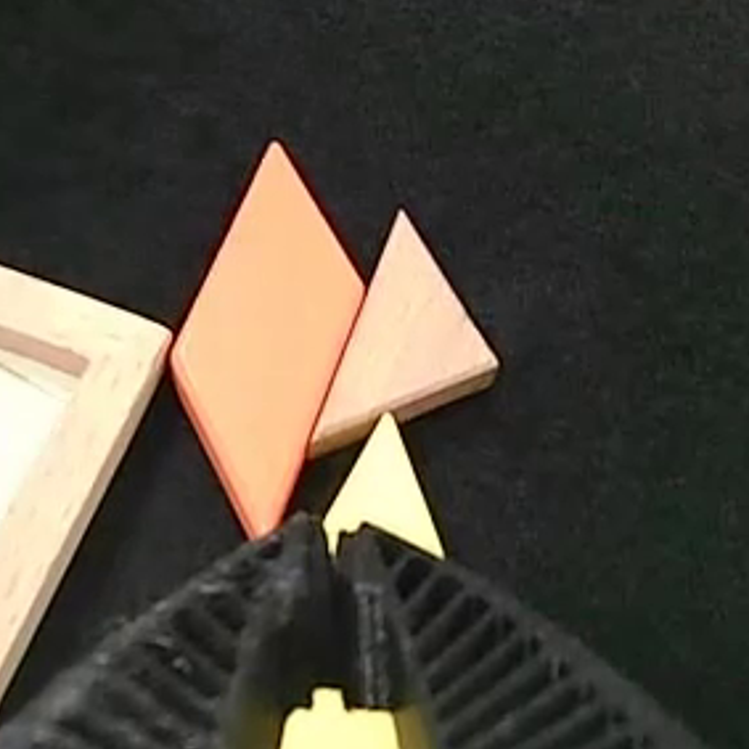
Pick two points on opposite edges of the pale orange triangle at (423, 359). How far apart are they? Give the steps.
Actual size ≈ 2.3 cm
Edges: (353, 333), (487, 383)
Size in pixels = sqrt((487 - 353)^2 + (383 - 333)^2) = 143 px
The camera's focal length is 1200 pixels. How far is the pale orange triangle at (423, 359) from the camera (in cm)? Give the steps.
Distance from the camera = focal length * actual size / size in pixels = 1200 * 2.3 / 143 = 19.3 cm
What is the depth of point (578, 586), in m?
0.184
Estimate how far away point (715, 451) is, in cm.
20.0
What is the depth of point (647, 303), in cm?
21.1
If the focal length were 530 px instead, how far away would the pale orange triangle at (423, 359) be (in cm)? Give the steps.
Distance from the camera = focal length * actual size / size in pixels = 530 * 2.3 / 143 = 8.5 cm
